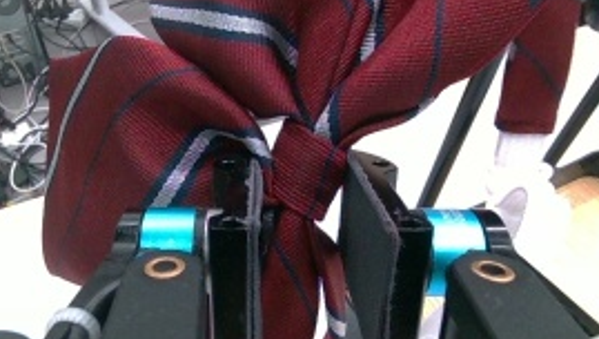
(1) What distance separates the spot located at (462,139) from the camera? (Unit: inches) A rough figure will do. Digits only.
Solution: 8
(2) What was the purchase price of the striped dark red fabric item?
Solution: The price of the fabric item cannot be determined from the photo.
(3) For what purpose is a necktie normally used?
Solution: Wearing around the neck as formal attire.
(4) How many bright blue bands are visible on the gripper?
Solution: Two.
